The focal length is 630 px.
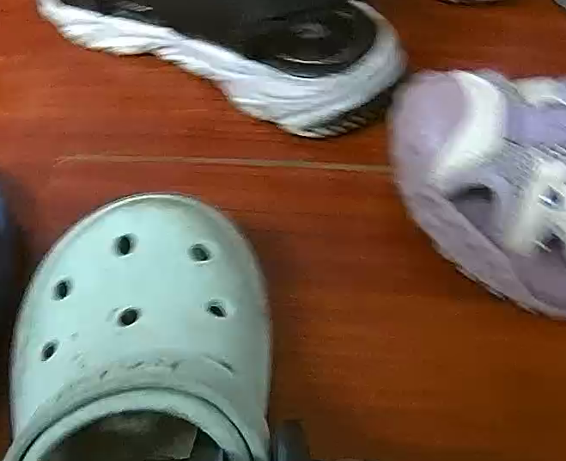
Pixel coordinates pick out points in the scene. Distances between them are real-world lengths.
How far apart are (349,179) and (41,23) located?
0.644 ft

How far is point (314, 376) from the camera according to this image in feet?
0.665

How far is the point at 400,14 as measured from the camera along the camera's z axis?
0.305 metres

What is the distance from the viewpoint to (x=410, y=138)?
0.214m

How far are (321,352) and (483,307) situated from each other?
0.192 feet

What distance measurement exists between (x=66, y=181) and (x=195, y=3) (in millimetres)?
89

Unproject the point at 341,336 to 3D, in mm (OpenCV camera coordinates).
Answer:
(19, 35, 210)

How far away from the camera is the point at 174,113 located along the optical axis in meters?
0.272

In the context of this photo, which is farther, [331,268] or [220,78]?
[220,78]

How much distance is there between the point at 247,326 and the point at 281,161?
0.367 feet

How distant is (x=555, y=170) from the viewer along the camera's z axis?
0.631 ft

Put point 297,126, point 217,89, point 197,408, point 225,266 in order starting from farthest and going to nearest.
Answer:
1. point 217,89
2. point 297,126
3. point 225,266
4. point 197,408

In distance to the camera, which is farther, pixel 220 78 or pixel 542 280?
pixel 220 78

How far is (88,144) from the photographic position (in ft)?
0.869

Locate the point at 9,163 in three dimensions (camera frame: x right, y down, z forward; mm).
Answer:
(-119, -31, 262)

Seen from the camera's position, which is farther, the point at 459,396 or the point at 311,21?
the point at 311,21

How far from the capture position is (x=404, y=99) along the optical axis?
22.1 cm

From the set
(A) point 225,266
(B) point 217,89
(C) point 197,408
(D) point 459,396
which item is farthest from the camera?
(B) point 217,89

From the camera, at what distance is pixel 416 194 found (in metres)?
0.213

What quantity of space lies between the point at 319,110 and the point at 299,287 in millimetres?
71

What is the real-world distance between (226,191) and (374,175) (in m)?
0.058

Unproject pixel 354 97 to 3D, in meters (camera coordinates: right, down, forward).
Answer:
(0.027, -0.051, 0.242)

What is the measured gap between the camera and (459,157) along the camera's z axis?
0.201 m
